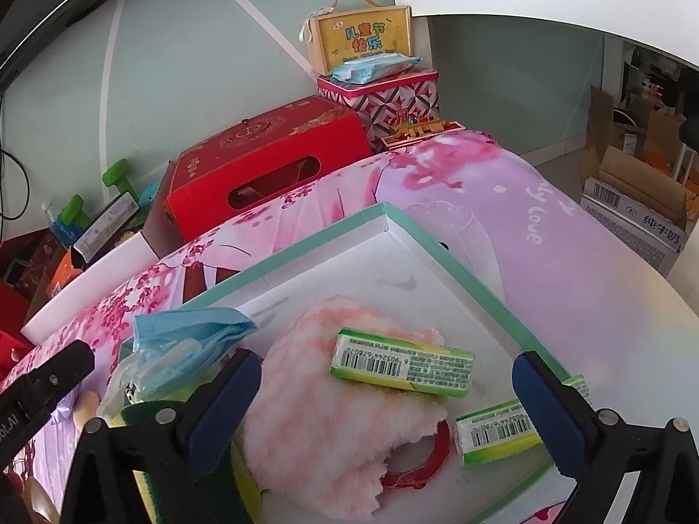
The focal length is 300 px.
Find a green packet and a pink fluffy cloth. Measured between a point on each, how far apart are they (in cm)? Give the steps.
Green packet: at (403, 362), depth ~ 12.8 cm
Pink fluffy cloth: at (330, 413), depth ~ 12.4 cm
Difference across the image ~ 4.1 cm
Depth difference = 12.8 - 12.4 = 0.4 cm
Distance = sqrt(difference across the image**2 + depth difference**2) = sqrt(4.1**2 + 0.4**2) = 4.1 cm
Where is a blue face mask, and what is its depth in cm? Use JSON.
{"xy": [192, 334], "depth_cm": 14.7}
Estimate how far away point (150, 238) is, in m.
0.347
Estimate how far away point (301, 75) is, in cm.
57.6
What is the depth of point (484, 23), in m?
0.662
